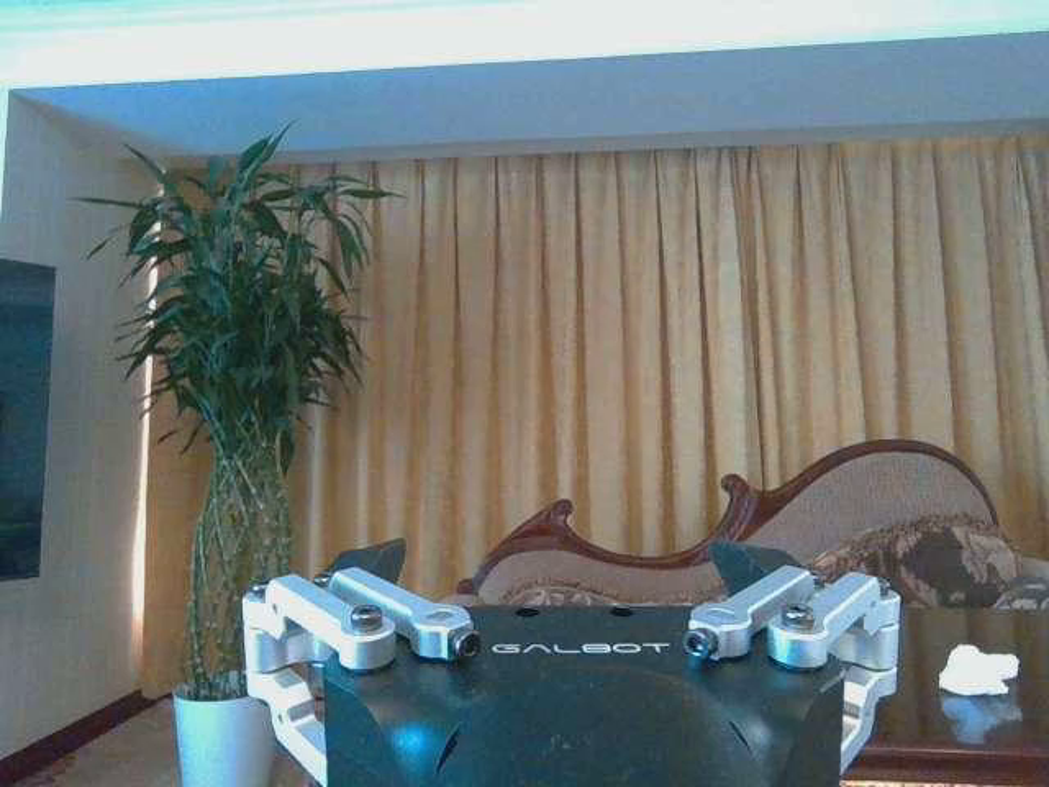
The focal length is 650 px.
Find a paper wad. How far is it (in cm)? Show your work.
Pixel: (979, 668)
Opposite edges: (978, 646), (978, 696)
Apparent size = 696 − 646 = 50 px
True size ≈ 4.2 cm
Distance = focal length × true size / apparent size = 650 × 4.2 / 50 = 54.6 cm
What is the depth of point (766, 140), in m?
2.701
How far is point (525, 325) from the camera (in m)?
2.725
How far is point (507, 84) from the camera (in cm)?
217.9
